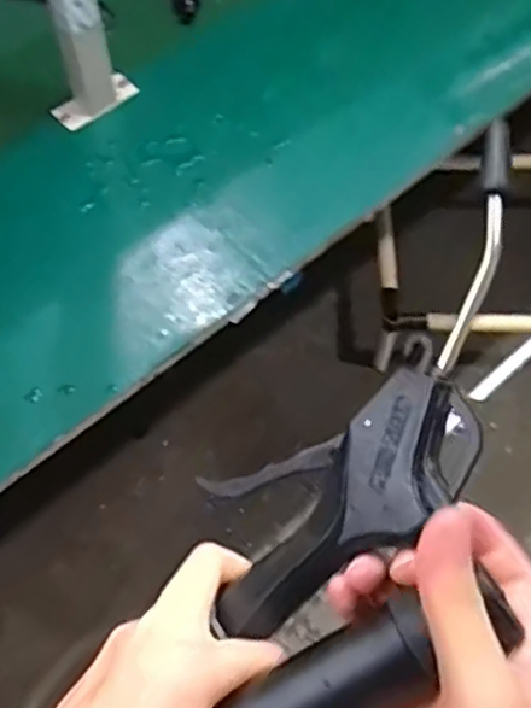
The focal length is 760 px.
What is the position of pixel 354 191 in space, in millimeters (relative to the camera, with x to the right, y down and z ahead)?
(97, -179, 829)

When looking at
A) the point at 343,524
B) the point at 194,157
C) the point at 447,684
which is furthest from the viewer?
the point at 194,157

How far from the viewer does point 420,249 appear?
1.65 m

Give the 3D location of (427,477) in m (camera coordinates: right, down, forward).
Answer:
(0.062, 0.047, 0.298)

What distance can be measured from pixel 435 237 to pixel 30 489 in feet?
3.17

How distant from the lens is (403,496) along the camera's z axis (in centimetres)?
30.2

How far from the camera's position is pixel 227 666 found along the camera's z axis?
11.95 inches

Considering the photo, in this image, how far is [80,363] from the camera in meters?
0.73

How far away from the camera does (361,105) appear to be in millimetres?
880

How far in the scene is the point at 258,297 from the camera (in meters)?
0.78

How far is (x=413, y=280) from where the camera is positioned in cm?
166.0

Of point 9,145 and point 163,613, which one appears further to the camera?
point 9,145

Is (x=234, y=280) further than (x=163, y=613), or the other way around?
(x=234, y=280)

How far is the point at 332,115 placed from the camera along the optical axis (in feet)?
2.86

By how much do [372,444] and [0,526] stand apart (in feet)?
3.88

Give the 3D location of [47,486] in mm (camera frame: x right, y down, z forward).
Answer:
(-394, 239, 1371)

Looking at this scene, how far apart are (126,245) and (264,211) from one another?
15.4 centimetres

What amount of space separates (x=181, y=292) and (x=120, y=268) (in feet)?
0.24

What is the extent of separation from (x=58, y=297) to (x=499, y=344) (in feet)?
3.26

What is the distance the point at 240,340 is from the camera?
144.3cm

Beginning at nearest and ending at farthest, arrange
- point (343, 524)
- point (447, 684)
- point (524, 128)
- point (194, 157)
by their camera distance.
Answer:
point (447, 684), point (343, 524), point (194, 157), point (524, 128)

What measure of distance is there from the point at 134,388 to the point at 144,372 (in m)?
0.02
